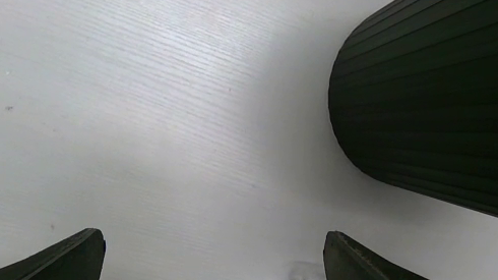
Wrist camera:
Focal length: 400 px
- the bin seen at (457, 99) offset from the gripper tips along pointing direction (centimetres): 10.6
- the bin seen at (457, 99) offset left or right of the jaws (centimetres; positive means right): 13.8
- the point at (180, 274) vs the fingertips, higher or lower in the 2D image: lower
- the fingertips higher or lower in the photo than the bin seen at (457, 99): lower
